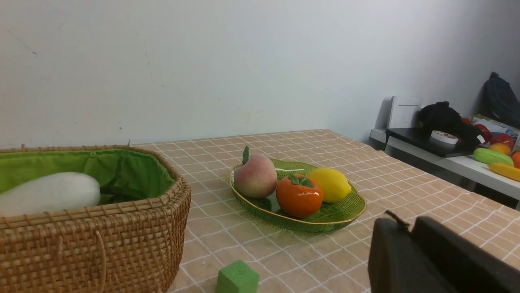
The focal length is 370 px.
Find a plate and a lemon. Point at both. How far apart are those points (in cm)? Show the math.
Plate: pixel (336, 214), depth: about 64.7 cm
Lemon: pixel (329, 178), depth: about 67.9 cm
Offset in the image plane: about 6.1 cm
Depth offset = 67.9 - 64.7 = 3.2 cm
Distance = sqrt(offset in the image plane^2 + depth offset^2) = sqrt(6.1^2 + 3.2^2) = 6.9 cm
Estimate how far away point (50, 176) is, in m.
0.40
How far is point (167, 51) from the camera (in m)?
0.80
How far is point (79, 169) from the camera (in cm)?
45.1
